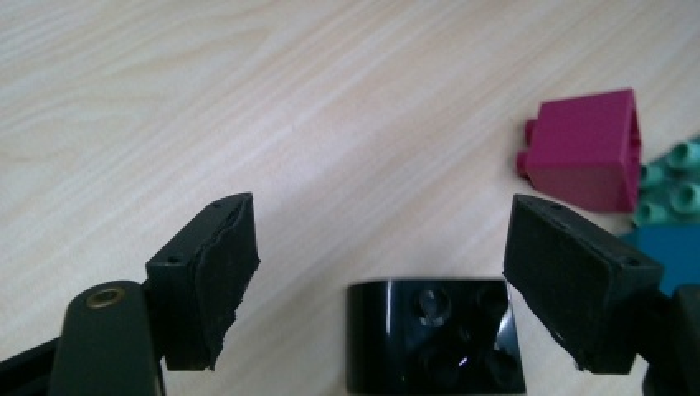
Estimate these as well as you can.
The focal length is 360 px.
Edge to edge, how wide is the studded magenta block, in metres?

around 0.045 m

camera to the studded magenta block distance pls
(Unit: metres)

around 0.119 m

